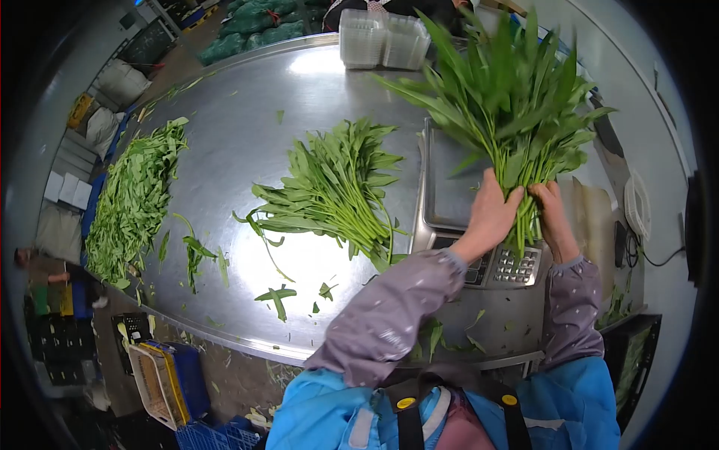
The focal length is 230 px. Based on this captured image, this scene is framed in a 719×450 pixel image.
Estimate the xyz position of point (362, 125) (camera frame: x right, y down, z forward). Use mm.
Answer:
(24, -259, 530)

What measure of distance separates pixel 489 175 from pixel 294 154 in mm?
454

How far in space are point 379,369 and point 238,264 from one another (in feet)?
1.460

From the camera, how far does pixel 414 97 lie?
0.323m

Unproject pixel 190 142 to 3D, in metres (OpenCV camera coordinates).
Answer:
(-0.617, -0.334, 0.667)

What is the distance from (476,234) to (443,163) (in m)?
0.219

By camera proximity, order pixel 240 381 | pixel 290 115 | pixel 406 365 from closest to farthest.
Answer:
pixel 406 365, pixel 290 115, pixel 240 381

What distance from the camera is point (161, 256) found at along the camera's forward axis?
570 mm

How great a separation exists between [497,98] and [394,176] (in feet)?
1.149

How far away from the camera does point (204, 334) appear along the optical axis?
1.529ft

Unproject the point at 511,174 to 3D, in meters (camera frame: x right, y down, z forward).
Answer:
(0.209, -0.073, 0.242)

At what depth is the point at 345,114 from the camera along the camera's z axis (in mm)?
610

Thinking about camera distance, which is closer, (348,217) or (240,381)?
(348,217)

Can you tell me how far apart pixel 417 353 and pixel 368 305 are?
0.277m

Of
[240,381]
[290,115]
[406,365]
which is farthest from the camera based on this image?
[240,381]

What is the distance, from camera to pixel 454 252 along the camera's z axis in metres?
0.254

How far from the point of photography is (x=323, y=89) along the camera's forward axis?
2.109ft

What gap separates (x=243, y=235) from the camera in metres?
0.550

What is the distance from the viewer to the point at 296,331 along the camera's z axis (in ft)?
1.593

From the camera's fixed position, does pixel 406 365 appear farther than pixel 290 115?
No

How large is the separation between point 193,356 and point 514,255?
1873 mm

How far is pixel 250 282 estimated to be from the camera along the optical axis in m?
0.518
